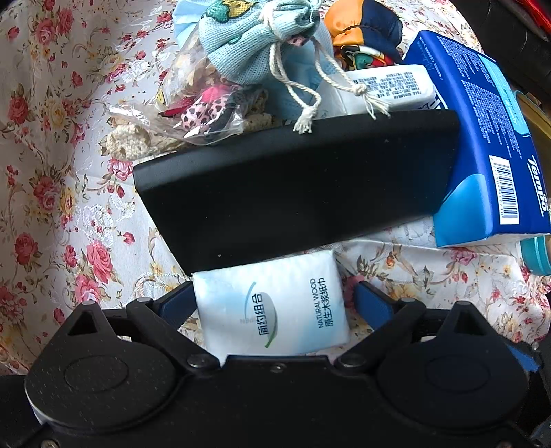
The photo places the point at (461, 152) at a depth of 12.0 centimetres.
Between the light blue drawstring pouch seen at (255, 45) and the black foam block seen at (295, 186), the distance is 6.7 centimetres.
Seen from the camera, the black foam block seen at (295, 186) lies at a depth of 11.4 centimetres.
